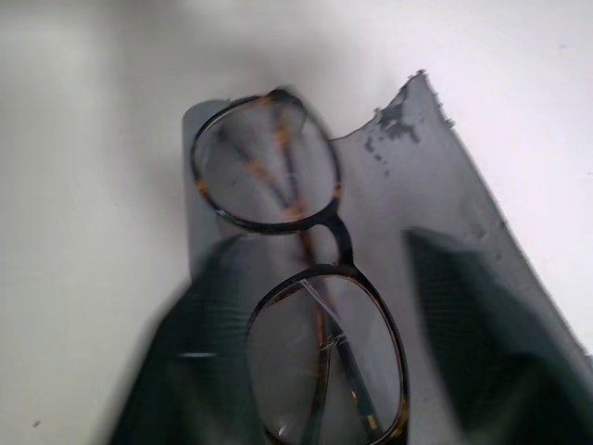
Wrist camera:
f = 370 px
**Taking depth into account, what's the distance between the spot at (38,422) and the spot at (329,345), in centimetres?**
Roughly 9.4 centimetres.

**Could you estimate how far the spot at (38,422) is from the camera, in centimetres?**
Roughly 11.2 centimetres.

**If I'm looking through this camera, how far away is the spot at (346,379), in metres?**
Roughly 0.125 metres.

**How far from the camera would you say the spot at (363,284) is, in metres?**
Roughly 0.137 metres.

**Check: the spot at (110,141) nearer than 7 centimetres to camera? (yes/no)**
No.

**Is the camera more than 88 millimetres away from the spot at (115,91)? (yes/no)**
Yes.

